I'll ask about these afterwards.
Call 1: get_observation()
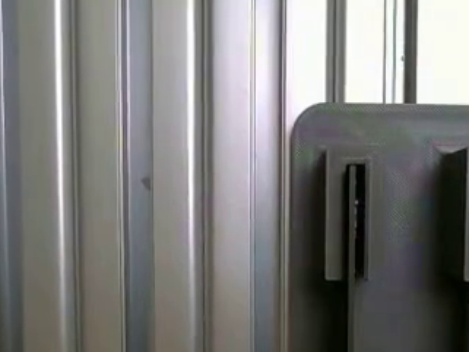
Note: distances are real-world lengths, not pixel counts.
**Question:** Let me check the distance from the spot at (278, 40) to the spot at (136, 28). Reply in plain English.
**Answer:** It's about 44 mm.

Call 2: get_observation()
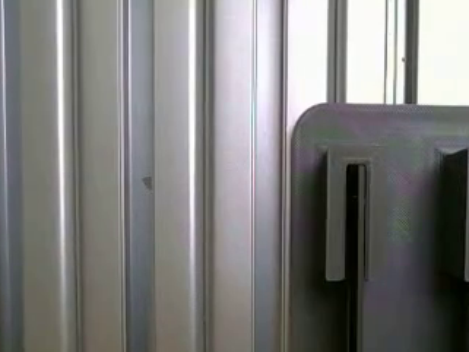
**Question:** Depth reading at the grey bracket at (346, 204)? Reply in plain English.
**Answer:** Depth: 150 mm.

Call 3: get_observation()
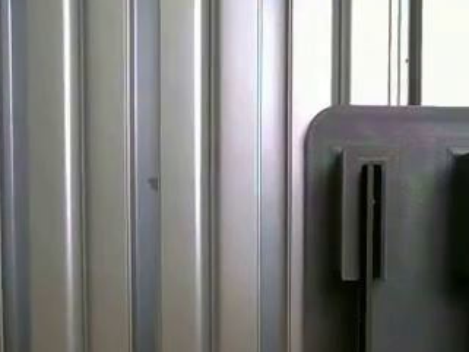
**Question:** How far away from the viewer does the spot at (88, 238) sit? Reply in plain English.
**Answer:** Looks like 186 mm.

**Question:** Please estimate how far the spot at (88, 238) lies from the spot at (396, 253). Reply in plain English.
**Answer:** About 95 mm, straight-line.

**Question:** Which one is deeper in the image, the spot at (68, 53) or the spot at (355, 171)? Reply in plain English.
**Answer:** The spot at (68, 53) is the farther one.

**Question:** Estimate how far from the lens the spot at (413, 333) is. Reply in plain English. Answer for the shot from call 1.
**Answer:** It's roughly 163 mm from the lens.

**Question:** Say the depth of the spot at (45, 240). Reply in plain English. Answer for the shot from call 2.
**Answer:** Maybe 187 mm.

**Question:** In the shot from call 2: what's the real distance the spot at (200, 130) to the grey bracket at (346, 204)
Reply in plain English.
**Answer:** Looks like 57 mm.

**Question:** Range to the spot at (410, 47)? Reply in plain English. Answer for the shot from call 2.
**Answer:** Somewhere near 180 mm.

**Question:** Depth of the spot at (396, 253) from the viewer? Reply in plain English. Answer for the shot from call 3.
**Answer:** It's roughly 166 mm from the lens.

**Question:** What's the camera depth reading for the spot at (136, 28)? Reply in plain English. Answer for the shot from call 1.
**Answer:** Roughly 191 mm from the viewpoint.

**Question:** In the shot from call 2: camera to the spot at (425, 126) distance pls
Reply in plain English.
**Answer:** I'd estimate 168 mm.

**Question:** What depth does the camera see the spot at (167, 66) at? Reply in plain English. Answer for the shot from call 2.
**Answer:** 187 mm, roughly.

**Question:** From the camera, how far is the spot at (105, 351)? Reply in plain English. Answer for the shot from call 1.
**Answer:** The camera is 182 mm from the spot at (105, 351).

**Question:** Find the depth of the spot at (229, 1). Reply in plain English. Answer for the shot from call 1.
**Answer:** Depth: 186 mm.

